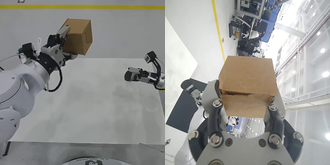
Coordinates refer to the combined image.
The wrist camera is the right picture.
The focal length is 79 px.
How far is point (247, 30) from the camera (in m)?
3.008
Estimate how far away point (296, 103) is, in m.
6.359
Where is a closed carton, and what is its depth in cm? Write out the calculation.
Pixel: (248, 79)
Edge pixels: (218, 85), (278, 88)
Size in pixels = √((278 - 218)² + (88 - 85)²) = 60 px
Physical size ≈ 7.4 cm
Distance = focal length · physical size / size in pixels = 79 · 7.4 / 60 = 9.7 cm
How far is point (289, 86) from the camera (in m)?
7.852
